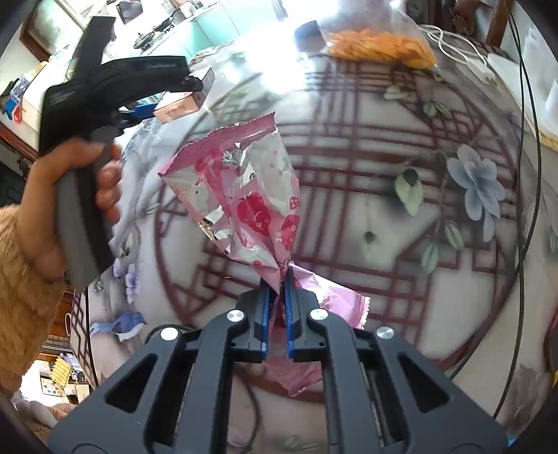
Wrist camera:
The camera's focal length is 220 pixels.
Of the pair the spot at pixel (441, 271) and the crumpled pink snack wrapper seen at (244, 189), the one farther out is the spot at pixel (441, 271).
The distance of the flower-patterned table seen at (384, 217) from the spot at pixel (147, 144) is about 40.4 centimeters.
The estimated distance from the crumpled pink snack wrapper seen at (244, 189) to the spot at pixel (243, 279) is 10.2 centimeters.
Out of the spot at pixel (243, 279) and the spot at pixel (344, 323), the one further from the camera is the spot at pixel (243, 279).
